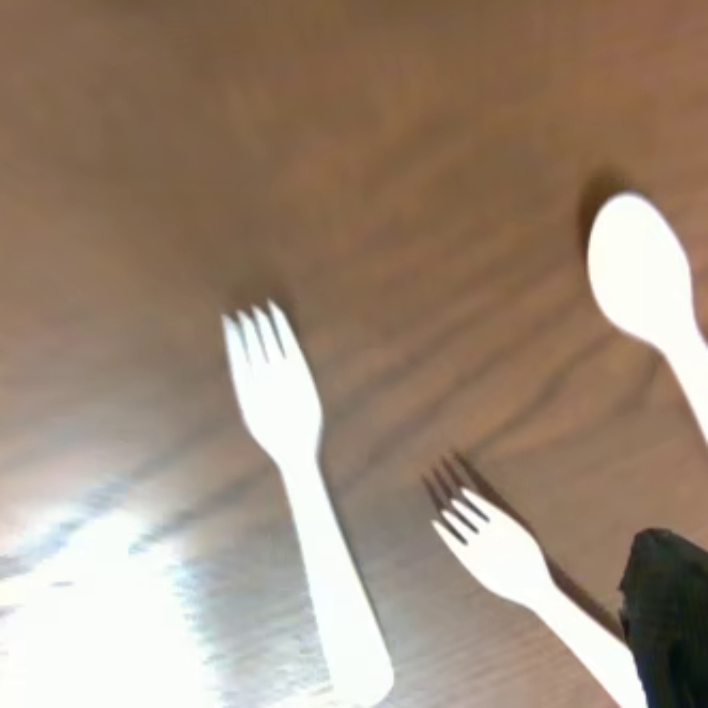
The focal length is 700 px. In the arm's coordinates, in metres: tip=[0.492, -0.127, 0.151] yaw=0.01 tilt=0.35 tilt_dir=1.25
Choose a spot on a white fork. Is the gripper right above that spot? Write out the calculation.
White fork: pixel (272, 379)
Spot straight below the gripper: (244, 377)
Offset right in the picture ≈ 0.010 m
Offset up in the picture ≈ -0.001 m
Picture right, in the arm's axes = (cos(yaw), sin(yaw)) = (cos(0.01), sin(0.01)) = (1.000, 0.010)
Picture up, in the arm's axes = (-sin(yaw), cos(yaw)) = (-0.010, 1.000)
Move = offset right · picture right + offset up · picture up = 0.010 · (1.000, 0.010) + (-0.001) · (-0.010, 1.000) = (0.010, -0.001) m
New position = tip + move = (0.492, -0.127) + (0.010, -0.001) = (0.502, -0.128) m
Distance to move = √(0.010² + (-0.001)²) = 0.010 m
Lined up (within 0.02 m)? 0.010 < 0.02, so yes
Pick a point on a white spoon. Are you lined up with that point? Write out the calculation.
White spoon: pixel (638, 266)
Spot straight below the gripper: (244, 377)
Offset right in the picture ≈ 0.144 m
Offset up in the picture ≈ 0.040 m
Picture right, in the arm's axes = (cos(yaw), sin(yaw)) = (cos(0.01), sin(0.01)) = (1.000, 0.010)
Picture up, in the arm's axes = (-sin(yaw), cos(yaw)) = (-0.010, 1.000)
Move = offset right · picture right + offset up · picture up = 0.144 · (1.000, 0.010) + 0.040 · (-0.010, 1.000) = (0.144, 0.041) m
New position = tip + move = (0.492, -0.127) + (0.144, 0.041) = (0.636, -0.086) m
Distance to move = √(0.144² + 0.041²) = 0.150 m
Lined up (within 0.02 m)? 0.150 ≥ 0.02, so no
